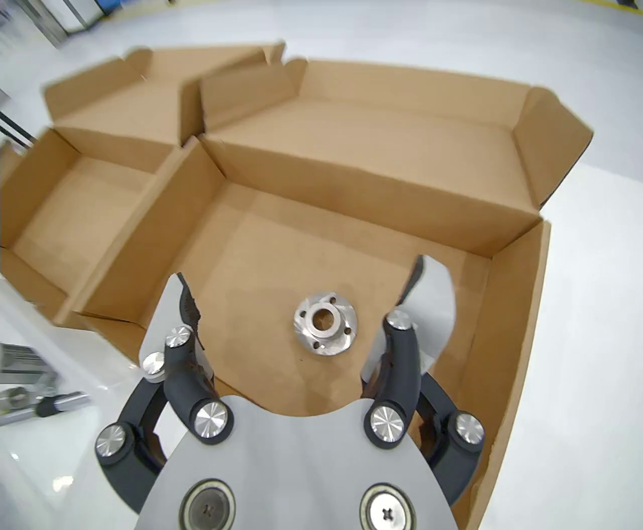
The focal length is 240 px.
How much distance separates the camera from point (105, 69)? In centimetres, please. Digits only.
39
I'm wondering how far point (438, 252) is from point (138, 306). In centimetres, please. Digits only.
31
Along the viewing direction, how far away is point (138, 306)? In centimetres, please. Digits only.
25
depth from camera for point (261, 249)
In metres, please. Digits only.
0.26
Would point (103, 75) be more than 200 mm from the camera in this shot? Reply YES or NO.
YES.
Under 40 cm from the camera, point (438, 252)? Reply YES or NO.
YES.
